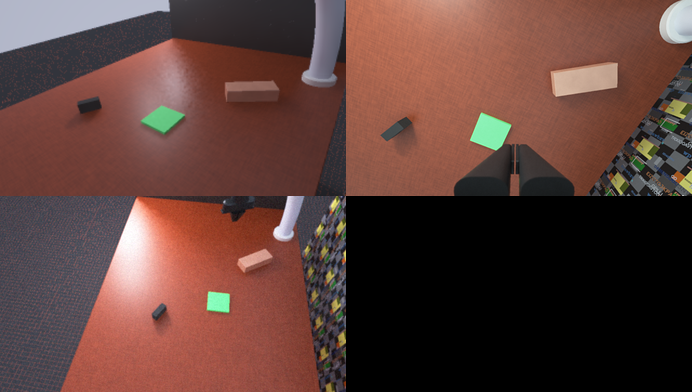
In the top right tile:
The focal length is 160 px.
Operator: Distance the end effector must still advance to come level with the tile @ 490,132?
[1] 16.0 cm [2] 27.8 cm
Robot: 2
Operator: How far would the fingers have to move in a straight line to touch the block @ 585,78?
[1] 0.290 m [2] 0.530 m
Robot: 1
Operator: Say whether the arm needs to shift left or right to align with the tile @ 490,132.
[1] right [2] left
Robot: 2
